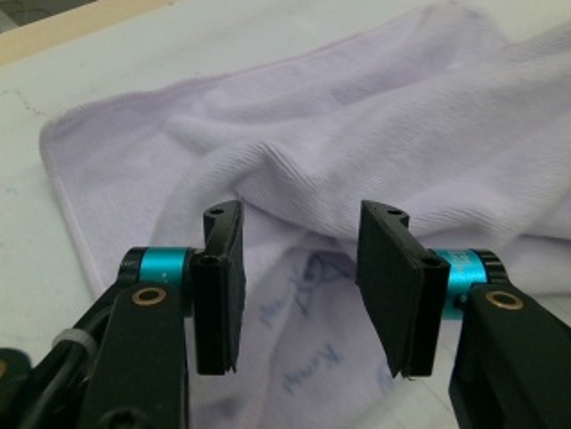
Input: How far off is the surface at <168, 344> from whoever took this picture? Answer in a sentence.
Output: The z-distance from the camera to the surface at <168, 344> is 5.9 centimeters.
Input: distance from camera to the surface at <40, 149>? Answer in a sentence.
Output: The z-distance from the camera to the surface at <40, 149> is 22.2 centimeters.
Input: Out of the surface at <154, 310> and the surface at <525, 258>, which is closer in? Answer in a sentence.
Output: Between the surface at <154, 310> and the surface at <525, 258>, the lens is nearest to the surface at <154, 310>.
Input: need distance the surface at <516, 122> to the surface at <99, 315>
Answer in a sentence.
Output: The distance of the surface at <516, 122> from the surface at <99, 315> is about 18.7 centimeters.
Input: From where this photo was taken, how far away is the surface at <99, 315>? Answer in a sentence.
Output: From where the picture was taken, the surface at <99, 315> is about 7.1 centimeters away.
